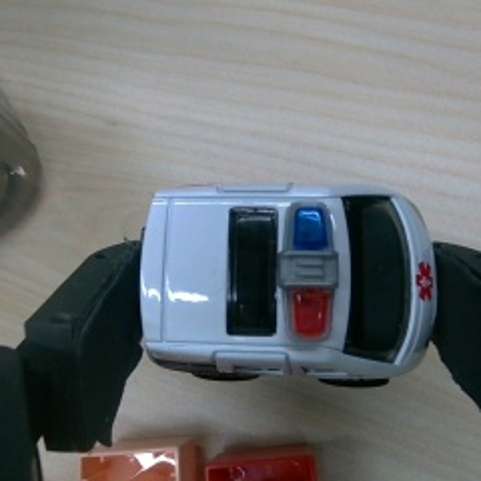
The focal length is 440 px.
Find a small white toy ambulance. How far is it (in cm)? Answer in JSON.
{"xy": [343, 305], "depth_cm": 7.5}
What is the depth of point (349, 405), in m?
0.147
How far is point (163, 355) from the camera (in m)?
0.077
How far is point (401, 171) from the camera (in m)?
0.169
